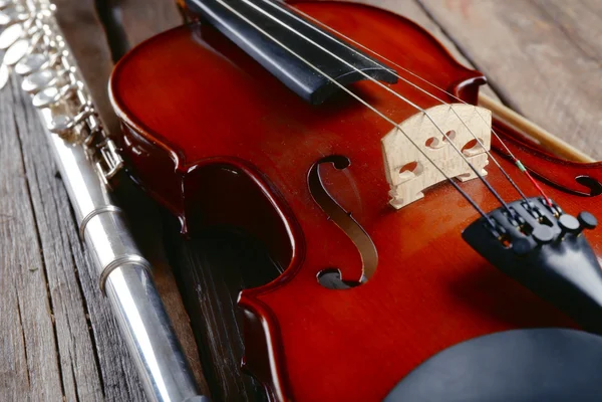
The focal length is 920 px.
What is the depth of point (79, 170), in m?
0.396
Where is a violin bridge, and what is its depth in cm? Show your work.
Position in the image: (436, 149)
Endpoints: (386, 179), (491, 115)
Size in pixels = sqrt((491 - 386)^2 + (179 - 115)^2) = 123 px
Actual size: about 4.1 cm
Depth = focal length * actual size / size in pixels = 920 * 4.1 / 123 = 30.7 cm
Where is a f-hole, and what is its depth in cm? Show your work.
Position in the image: (344, 225)
Endpoints: (323, 158), (356, 285)
Size in pixels = sqrt((356 - 323)^2 + (285 - 158)^2) = 131 px
Actual size: about 4.5 cm
Depth = focal length * actual size / size in pixels = 920 * 4.5 / 131 = 31.6 cm
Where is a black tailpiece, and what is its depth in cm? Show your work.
Position in the image: (545, 255)
Endpoints: (491, 212), (601, 300)
Size in pixels = sqrt((601 - 491)^2 + (300 - 212)^2) = 141 px
Actual size: about 4.2 cm
Depth = focal length * actual size / size in pixels = 920 * 4.2 / 141 = 27.4 cm
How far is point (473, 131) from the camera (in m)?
0.316
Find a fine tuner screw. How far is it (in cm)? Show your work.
Position in the image: (577, 223)
Endpoints: (559, 225), (597, 220)
Size in pixels = sqrt((597 - 559)^2 + (225 - 220)^2) = 38 px
Actual size: about 1.1 cm
Depth = focal length * actual size / size in pixels = 920 * 1.1 / 38 = 26.6 cm
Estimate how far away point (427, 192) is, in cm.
31.7
